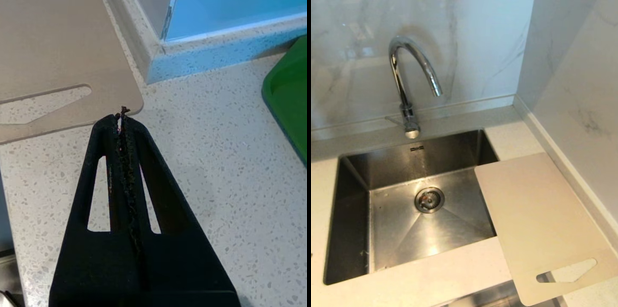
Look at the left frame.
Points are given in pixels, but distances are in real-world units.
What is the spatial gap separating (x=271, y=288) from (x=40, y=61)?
0.332m

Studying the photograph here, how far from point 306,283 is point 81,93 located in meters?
0.285

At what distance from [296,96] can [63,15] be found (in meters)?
0.295

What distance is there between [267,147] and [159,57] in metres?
0.149

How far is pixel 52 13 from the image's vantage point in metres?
0.419

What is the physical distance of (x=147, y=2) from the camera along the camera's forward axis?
362 mm

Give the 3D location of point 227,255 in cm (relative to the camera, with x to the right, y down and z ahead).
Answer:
(6.4, 9.2, 33.3)

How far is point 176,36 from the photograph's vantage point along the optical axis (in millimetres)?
369

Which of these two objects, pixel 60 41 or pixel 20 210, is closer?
pixel 20 210

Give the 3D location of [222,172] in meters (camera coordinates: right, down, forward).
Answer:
(0.067, 0.019, 0.371)

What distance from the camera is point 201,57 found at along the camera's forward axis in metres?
0.395

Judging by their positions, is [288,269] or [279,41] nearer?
[288,269]

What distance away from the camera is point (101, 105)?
378 millimetres

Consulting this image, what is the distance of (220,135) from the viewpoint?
389 mm

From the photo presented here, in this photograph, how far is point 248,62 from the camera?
0.435 m

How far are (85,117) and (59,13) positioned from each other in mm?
156

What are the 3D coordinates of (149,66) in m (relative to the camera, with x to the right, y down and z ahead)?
(-0.006, -0.095, 0.376)

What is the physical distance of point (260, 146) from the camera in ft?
1.286

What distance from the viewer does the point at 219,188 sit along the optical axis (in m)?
0.362

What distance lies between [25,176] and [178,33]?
21.7cm
